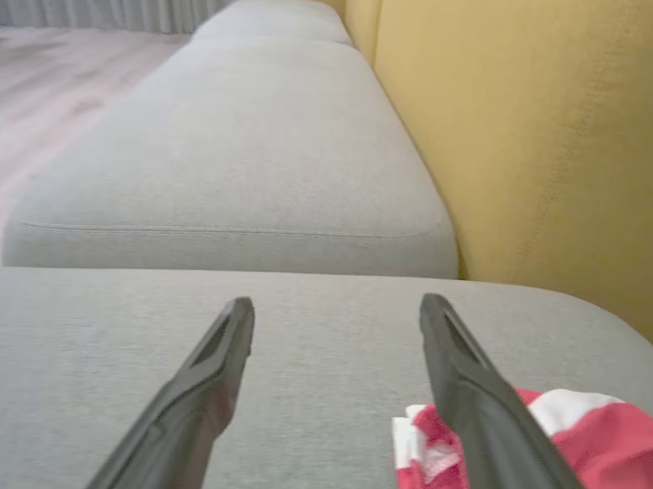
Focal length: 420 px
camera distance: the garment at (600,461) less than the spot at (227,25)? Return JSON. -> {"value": true}
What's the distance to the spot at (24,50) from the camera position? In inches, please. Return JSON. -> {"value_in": 101.1}
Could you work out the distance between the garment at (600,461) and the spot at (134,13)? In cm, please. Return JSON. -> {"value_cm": 391.5}
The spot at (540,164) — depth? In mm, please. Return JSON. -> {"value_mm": 434}
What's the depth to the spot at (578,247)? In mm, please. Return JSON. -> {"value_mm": 448}
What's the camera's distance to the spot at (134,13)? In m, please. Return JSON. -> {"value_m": 3.245}
